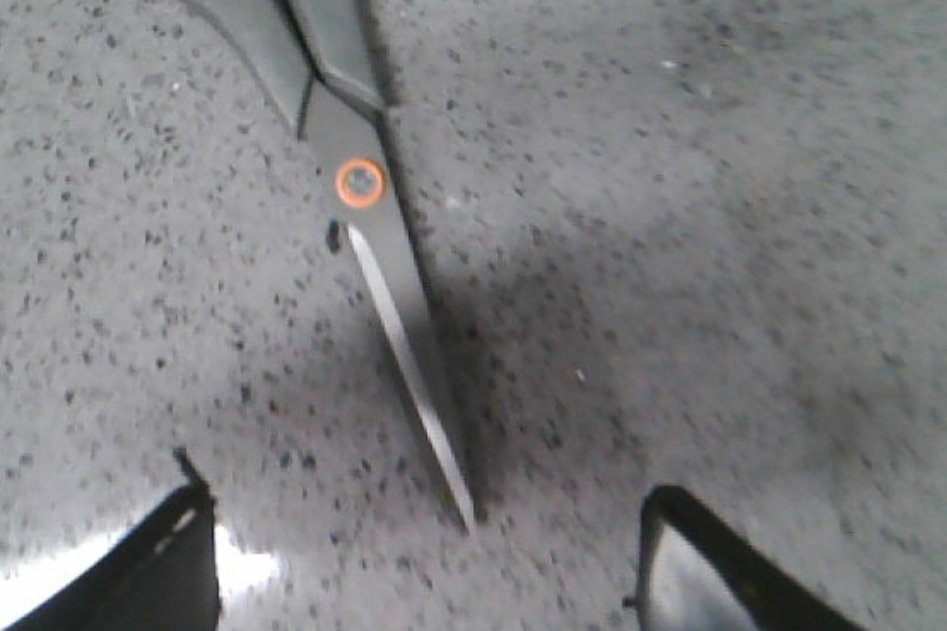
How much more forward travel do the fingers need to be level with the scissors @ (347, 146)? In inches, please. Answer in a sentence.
The axial distance from the jaws to the scissors @ (347, 146) is 3.7in.
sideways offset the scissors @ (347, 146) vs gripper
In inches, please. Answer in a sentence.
The side-to-side move that centers the gripper on the scissors @ (347, 146) is 0.8in left.
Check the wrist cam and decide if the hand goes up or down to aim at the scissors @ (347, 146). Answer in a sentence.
From the wrist cam's viewpoint, getting the tool on the scissors @ (347, 146) means going up.
